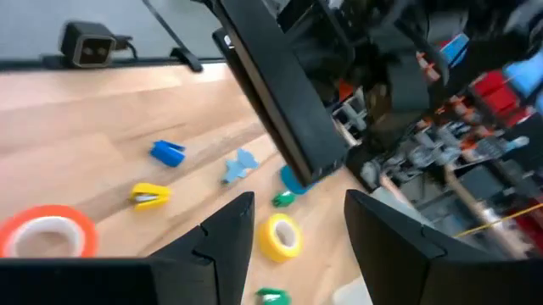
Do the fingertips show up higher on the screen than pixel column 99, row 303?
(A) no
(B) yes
B
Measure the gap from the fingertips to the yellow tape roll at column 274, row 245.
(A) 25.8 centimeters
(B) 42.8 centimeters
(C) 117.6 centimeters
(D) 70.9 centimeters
A
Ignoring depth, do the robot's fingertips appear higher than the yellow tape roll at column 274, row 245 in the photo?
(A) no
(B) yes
B
